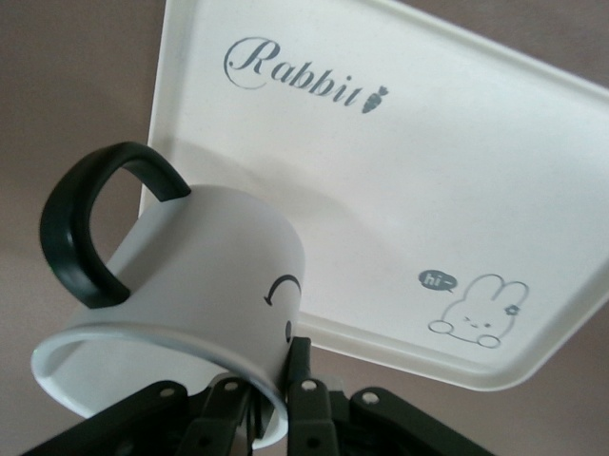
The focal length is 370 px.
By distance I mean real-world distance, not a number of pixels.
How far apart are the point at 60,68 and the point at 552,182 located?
287mm

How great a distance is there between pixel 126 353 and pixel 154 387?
5.6 cm

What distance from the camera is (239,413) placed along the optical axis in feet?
0.32

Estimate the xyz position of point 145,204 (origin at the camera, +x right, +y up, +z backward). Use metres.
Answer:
(-0.105, 0.018, -0.237)

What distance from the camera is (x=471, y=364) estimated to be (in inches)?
11.71

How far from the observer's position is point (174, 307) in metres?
0.12

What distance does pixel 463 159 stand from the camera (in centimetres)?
21.1

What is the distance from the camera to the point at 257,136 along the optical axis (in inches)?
8.23

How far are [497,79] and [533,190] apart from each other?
72mm

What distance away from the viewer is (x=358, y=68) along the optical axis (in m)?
0.19

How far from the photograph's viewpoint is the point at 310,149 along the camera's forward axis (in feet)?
0.69

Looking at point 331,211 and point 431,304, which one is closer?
point 331,211

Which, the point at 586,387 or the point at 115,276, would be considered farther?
the point at 586,387

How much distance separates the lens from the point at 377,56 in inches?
7.34

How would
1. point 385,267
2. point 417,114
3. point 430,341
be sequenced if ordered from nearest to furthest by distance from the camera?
point 417,114 < point 385,267 < point 430,341

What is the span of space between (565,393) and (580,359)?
42 millimetres

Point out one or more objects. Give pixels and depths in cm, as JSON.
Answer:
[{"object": "white cup", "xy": [209, 275], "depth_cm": 13.2}, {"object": "cream tray", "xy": [401, 181], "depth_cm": 22.0}]

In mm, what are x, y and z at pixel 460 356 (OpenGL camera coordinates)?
(122, -100, -293)
